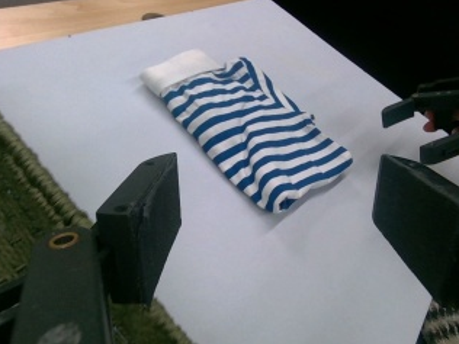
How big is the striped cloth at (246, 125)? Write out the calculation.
Physical span ~ 21.4 cm
Edge pixels: (174, 56), (312, 188)
Span in pixels = sqrt((312 - 174)**2 + (188 - 56)**2) = 191 px
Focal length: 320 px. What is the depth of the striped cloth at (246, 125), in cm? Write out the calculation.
Distance from the camera = focal length * physical span / span in pixels = 320 * 21.4 / 191 = 35.9 cm
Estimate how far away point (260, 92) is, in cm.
40.5
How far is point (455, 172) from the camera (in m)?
0.459
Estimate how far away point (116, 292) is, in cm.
7.4
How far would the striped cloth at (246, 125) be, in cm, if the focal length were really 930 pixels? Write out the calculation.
Distance from the camera = focal length * physical span / span in pixels = 930 * 21.4 / 191 = 104.2 cm
